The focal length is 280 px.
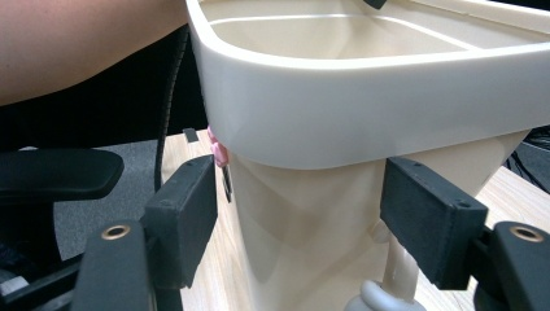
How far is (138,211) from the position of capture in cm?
129.0

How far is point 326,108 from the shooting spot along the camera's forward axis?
0.072 meters

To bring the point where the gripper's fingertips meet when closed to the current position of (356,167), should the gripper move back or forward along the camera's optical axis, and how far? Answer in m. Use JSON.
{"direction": "back", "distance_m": 0.020}

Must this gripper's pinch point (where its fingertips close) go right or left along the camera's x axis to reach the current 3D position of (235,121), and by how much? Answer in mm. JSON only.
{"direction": "left", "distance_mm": 20}

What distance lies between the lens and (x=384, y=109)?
0.256 feet

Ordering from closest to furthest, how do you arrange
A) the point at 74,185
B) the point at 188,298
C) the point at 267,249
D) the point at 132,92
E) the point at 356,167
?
the point at 356,167 < the point at 267,249 < the point at 188,298 < the point at 74,185 < the point at 132,92

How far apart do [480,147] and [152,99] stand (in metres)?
1.331

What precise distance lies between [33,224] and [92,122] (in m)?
0.978

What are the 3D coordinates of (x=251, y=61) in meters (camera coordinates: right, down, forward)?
(-0.006, -0.022, 0.067)

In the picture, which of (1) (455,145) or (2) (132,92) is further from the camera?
(2) (132,92)

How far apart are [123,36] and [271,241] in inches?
10.36

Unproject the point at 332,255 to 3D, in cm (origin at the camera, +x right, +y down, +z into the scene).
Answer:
(2.8, 4.9, 13.7)

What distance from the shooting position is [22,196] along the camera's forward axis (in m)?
0.362

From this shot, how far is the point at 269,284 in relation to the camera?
0.163 m

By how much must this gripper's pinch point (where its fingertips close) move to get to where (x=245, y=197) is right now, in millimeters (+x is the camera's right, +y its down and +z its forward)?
(-21, 11, 4)

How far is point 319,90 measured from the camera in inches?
2.71

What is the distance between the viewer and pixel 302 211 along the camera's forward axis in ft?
0.335

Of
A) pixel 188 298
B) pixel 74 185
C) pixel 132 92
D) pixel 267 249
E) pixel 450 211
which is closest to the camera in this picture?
pixel 450 211

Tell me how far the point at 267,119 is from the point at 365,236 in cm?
8.8

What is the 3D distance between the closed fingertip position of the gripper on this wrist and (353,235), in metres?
0.043

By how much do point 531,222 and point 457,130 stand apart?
0.481 m

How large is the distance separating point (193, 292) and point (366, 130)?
12.47 inches

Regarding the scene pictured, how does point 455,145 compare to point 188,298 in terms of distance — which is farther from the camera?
point 188,298

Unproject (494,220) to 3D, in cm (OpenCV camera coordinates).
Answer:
(33.4, 10.0, 42.4)

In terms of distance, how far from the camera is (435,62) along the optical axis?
75 mm

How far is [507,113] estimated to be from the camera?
97 millimetres

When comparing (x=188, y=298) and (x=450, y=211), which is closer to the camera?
(x=450, y=211)
